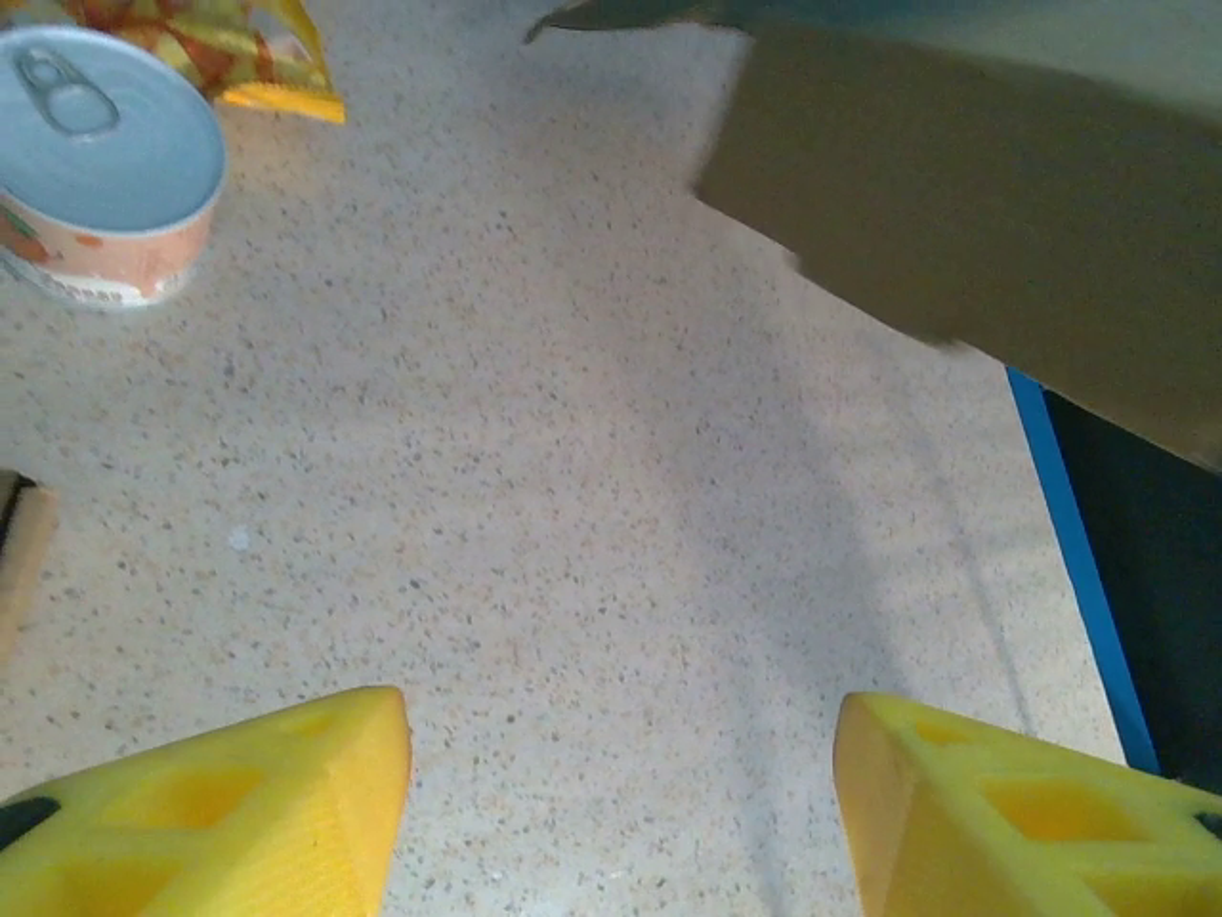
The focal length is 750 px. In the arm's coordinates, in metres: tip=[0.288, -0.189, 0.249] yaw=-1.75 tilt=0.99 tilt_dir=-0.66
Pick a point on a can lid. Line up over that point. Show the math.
Can lid: pixel (111, 148)
Going straight down, the gripper lands at: (261, 733)
Gap right in the image ~ -0.088 m
Gap up in the image ~ 0.181 m
Image right, in the arm's axes = (cos(yaw), sin(yaw)) = (cos(-1.75), sin(-1.75)) = (-0.178, -0.984)
Image up, in the arm's axes = (-sin(yaw), cos(yaw)) = (0.984, -0.178)
Move = gap right * image right + gap up * image up = -0.088 * (-0.178, -0.984) + 0.181 * (0.984, -0.178) = (0.194, 0.054) m
New position = tip + move = (0.288, -0.189) + (0.194, 0.054) = (0.482, -0.135) m
Distance to move = sqrt(0.194**2 + 0.054**2) = 0.201 m
Lined up to begin with (within 0.02 m)? 0.201 >= 0.02, so no
